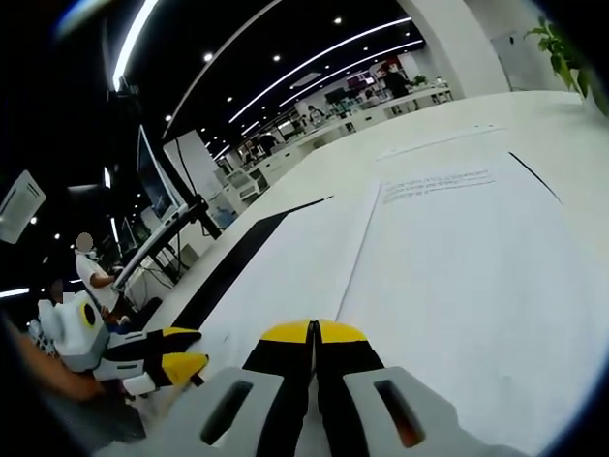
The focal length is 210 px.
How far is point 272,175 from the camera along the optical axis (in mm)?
2772

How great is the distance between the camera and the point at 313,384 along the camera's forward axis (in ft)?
0.311

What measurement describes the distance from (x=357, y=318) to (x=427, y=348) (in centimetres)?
4.9

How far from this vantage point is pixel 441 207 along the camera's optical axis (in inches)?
6.00

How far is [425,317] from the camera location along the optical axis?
8.9cm

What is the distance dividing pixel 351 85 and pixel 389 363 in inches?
204.73

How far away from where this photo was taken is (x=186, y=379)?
0.407ft

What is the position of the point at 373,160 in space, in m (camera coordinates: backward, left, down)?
(-0.391, -0.141, -0.142)

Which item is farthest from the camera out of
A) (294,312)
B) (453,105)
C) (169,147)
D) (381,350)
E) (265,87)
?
(265,87)

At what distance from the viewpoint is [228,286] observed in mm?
270

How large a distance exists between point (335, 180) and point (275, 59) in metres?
4.418

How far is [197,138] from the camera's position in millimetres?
4197

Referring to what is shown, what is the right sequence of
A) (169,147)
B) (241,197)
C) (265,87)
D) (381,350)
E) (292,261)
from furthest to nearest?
1. (265,87)
2. (169,147)
3. (241,197)
4. (292,261)
5. (381,350)

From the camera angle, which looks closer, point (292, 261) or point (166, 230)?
point (292, 261)

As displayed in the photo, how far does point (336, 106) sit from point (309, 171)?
5.211 meters

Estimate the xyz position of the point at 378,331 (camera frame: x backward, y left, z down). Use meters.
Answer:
(-0.099, -0.041, 0.058)

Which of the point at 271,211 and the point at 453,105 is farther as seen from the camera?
the point at 453,105

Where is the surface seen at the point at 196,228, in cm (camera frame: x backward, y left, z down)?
(-188.0, 110.4, -0.1)

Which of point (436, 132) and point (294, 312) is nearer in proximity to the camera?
point (294, 312)

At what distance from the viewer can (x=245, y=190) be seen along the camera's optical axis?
3.205 m

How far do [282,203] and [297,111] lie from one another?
593.9 cm

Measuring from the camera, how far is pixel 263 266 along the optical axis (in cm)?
25.4

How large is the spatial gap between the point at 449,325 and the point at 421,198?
13.7cm
